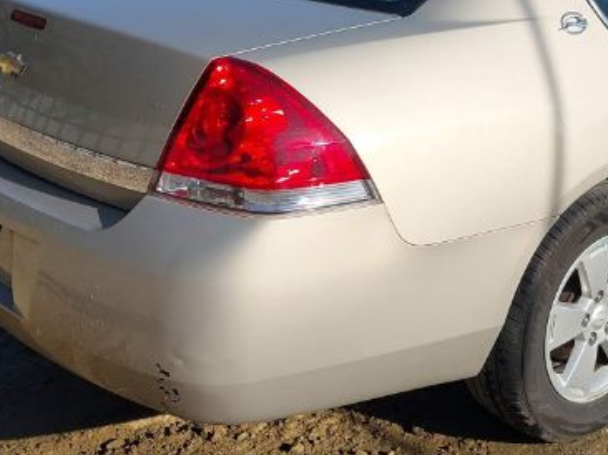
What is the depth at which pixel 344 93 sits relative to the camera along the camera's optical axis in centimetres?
272

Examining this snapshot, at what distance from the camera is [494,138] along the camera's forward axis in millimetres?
2880

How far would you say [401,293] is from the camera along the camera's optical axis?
2.80 metres

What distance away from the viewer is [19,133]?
3.13m

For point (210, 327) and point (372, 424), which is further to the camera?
point (372, 424)

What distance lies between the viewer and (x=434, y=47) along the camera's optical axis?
2.89m

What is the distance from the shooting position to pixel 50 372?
150 inches

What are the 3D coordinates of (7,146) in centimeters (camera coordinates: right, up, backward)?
(-73, 20, -319)

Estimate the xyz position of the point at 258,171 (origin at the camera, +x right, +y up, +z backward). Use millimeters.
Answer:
(-95, 118, -2662)

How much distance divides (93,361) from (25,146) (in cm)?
57

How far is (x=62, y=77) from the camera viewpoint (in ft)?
9.94

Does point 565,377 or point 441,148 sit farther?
point 565,377

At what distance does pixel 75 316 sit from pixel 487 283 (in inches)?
37.3

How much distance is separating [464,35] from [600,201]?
584 mm

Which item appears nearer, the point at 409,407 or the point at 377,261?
the point at 377,261

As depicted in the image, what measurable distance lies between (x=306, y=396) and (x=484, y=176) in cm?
64

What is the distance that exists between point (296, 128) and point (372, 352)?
0.55 metres

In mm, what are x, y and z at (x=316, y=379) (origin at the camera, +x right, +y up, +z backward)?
(30, -339, -2818)

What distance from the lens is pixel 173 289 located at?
2.67 m

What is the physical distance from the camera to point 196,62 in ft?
9.03

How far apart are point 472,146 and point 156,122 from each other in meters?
0.71
